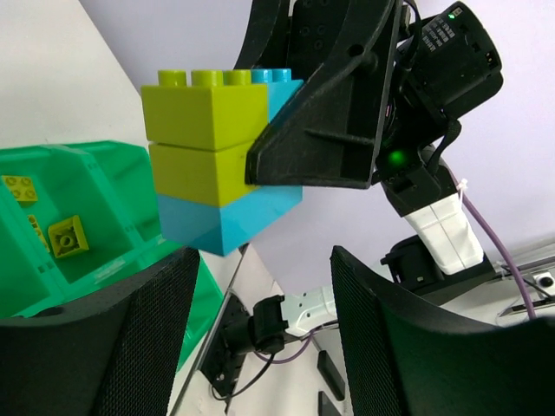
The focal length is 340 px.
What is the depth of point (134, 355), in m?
0.084
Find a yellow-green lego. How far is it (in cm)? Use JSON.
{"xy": [214, 114], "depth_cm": 10.3}
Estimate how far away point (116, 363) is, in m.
0.074
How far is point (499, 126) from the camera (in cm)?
68.3
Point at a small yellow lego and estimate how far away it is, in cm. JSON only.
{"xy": [20, 185], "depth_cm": 38.4}
